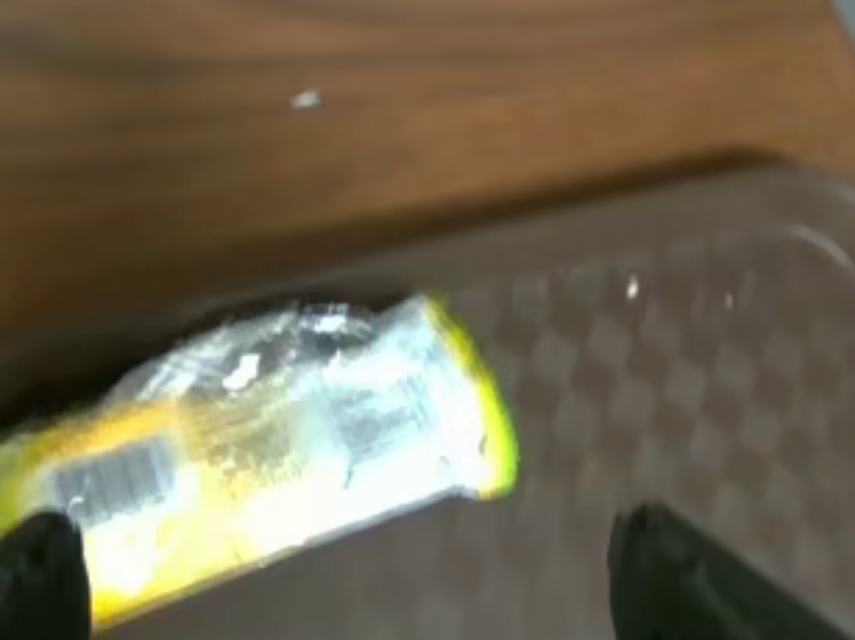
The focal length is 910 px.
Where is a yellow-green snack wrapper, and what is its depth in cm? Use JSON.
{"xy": [238, 460], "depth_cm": 20.3}
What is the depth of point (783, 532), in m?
0.247
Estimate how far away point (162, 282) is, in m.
0.237
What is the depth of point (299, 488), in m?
0.202
